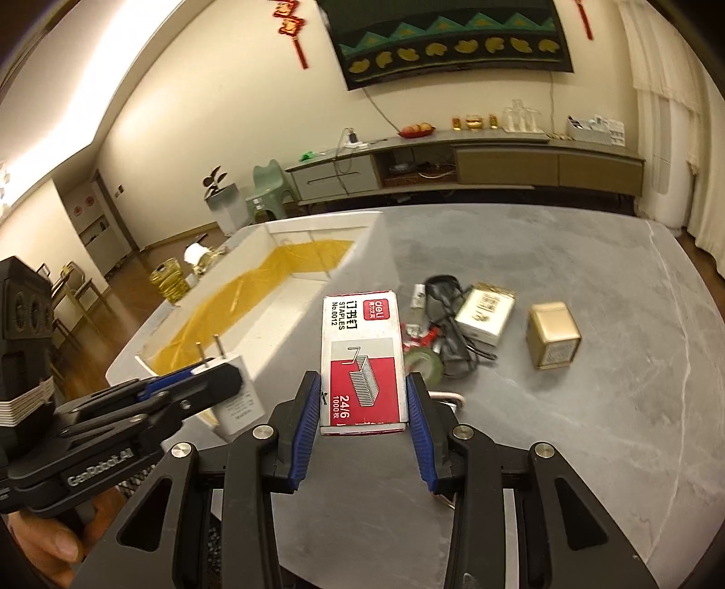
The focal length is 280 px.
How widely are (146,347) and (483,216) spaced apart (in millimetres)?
621

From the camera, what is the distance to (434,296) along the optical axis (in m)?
0.333

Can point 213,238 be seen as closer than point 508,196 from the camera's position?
No

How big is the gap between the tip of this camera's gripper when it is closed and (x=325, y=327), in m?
0.033

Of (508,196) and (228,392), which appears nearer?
(228,392)

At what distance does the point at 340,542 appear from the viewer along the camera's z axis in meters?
0.178

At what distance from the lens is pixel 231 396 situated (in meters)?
0.141

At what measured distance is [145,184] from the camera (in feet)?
8.894

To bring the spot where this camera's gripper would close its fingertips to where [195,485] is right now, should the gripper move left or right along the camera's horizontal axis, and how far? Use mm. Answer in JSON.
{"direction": "left", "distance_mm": 48}

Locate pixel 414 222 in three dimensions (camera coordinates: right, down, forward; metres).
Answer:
(0.109, -0.175, 0.555)

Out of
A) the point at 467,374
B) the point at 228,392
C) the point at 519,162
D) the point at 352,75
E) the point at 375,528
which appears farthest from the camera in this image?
the point at 352,75

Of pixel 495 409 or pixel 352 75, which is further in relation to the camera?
pixel 352 75

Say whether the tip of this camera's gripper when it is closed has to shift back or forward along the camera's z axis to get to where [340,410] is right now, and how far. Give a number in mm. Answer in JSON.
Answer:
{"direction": "back", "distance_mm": 18}

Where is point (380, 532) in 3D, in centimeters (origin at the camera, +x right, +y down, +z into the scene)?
(1.6, 19.1, 17.9)

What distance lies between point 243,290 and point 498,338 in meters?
0.370

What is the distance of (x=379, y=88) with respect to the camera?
4.521ft

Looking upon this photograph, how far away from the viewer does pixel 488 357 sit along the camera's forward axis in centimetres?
27.1

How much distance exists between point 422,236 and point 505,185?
1124mm

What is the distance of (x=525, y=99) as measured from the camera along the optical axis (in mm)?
1096

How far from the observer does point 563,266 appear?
1.116 ft

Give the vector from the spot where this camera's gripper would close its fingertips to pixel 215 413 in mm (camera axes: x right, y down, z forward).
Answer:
(-86, 25, 8)

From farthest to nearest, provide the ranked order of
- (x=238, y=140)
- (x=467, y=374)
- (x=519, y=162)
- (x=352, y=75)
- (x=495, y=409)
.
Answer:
1. (x=238, y=140)
2. (x=352, y=75)
3. (x=519, y=162)
4. (x=467, y=374)
5. (x=495, y=409)

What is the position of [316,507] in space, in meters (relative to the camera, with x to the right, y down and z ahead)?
(-0.043, 0.188, 0.209)

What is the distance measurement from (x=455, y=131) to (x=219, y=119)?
197.1 cm

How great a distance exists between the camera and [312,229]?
40.7 cm

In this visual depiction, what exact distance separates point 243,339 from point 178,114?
2981mm

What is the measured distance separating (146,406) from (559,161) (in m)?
1.641
